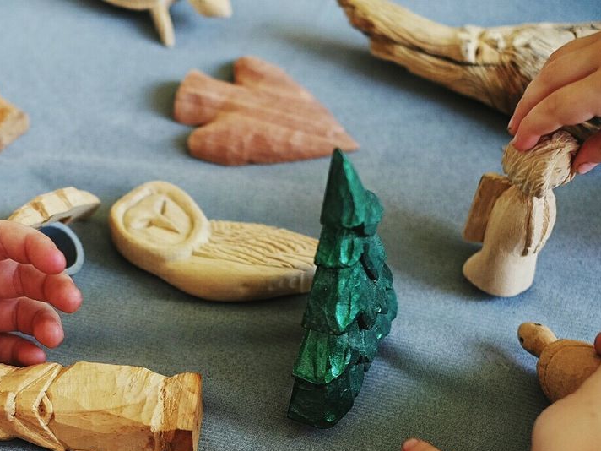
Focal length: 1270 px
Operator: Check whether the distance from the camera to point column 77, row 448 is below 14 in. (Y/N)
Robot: N
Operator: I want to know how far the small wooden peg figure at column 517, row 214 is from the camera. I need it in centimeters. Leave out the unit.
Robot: 49.6
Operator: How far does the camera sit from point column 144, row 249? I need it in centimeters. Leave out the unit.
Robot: 52.6
